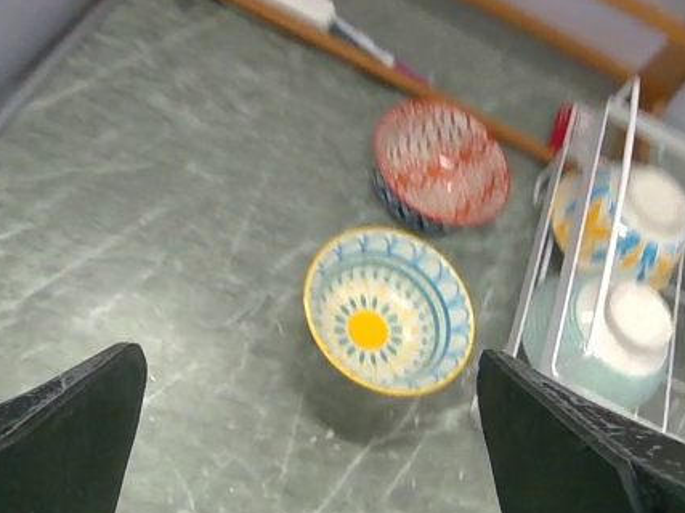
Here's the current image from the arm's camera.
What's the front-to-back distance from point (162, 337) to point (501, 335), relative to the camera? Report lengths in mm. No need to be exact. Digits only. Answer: 90
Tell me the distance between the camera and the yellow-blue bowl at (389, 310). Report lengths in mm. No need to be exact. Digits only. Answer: 474
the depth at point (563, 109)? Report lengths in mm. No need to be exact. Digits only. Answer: 641
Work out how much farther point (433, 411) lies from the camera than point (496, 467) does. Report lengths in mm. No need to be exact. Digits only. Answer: 328
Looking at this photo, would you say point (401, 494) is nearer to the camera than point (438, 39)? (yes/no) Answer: yes
